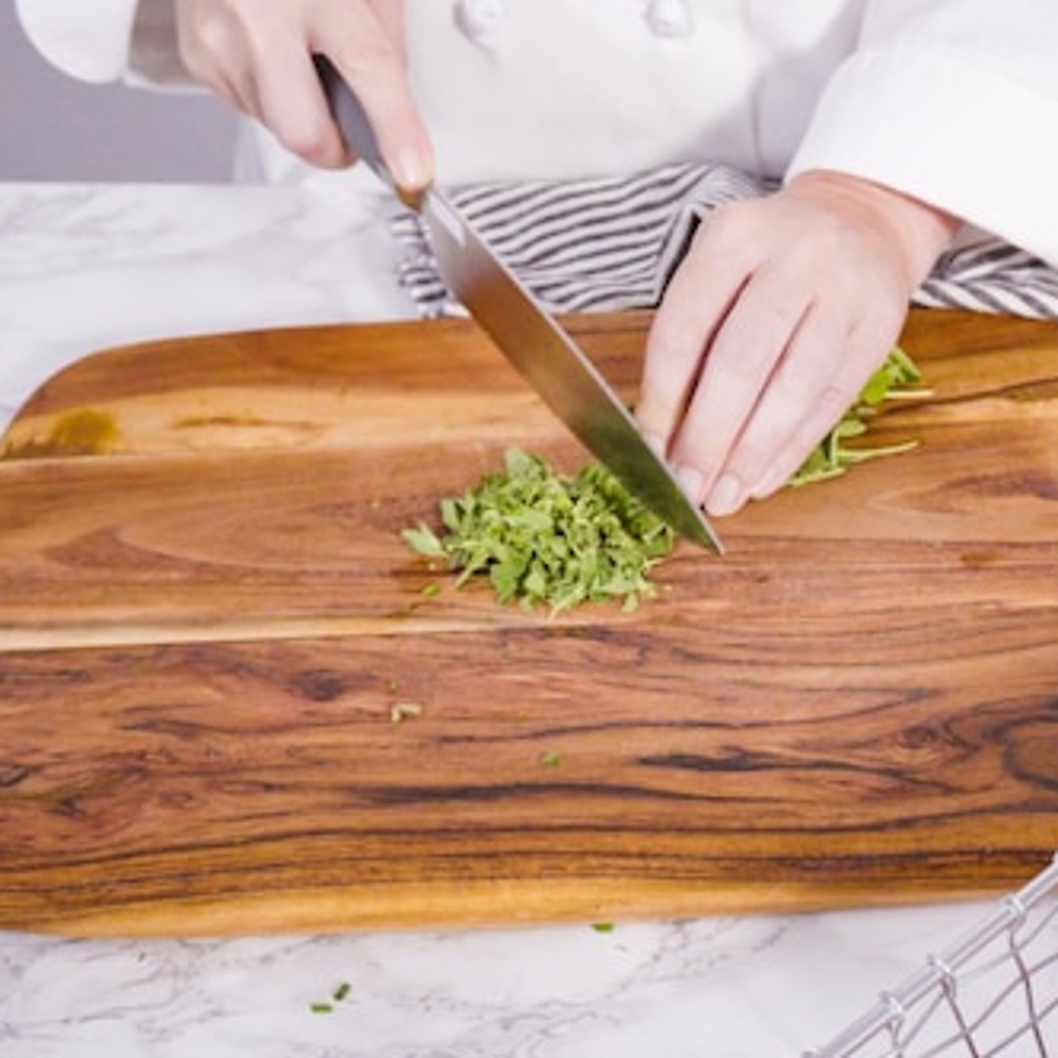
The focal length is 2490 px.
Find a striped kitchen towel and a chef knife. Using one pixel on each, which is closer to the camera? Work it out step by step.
Striped kitchen towel: pixel (661, 227), depth ≈ 99.5 cm
Chef knife: pixel (527, 333), depth ≈ 82.0 cm
Compare the depths: 82.0 < 99.5
Closer to the camera: chef knife
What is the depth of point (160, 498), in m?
0.886
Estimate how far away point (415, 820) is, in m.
0.749
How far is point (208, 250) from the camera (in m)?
1.080
